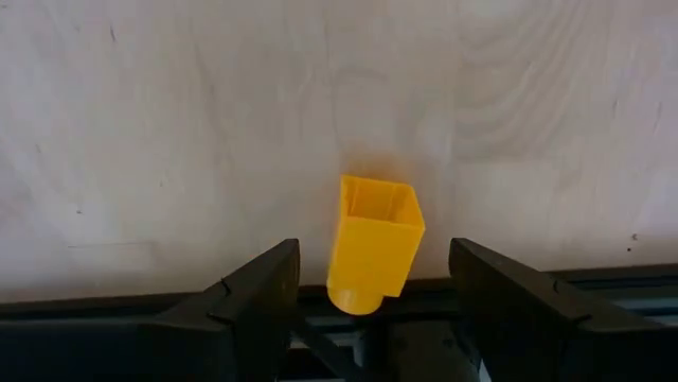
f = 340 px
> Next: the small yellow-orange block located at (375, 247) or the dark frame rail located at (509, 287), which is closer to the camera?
the dark frame rail
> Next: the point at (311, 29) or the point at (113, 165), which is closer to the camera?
the point at (311, 29)
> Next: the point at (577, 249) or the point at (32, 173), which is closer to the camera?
the point at (32, 173)
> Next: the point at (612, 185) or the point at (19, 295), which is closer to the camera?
the point at (612, 185)
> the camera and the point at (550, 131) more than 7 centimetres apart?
yes
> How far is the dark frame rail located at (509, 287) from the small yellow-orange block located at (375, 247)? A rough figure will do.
5 centimetres
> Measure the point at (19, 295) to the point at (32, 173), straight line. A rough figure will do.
9 centimetres
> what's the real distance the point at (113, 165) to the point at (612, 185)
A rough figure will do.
22 centimetres
